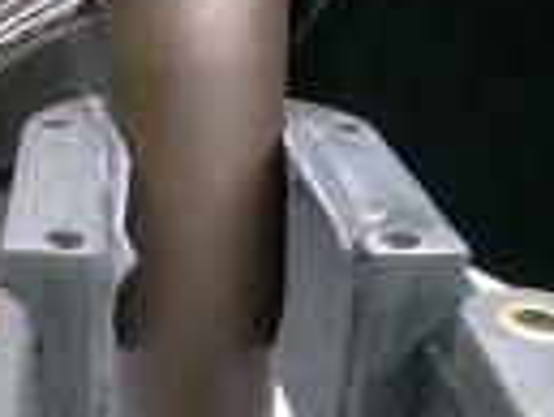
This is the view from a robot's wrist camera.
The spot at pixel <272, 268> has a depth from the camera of 10.3 cm.
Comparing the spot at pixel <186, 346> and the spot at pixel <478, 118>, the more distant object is the spot at pixel <478, 118>.
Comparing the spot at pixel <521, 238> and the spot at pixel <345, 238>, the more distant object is the spot at pixel <521, 238>.
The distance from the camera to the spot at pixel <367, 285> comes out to 8.0 cm.
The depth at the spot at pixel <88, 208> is 8.3 cm.
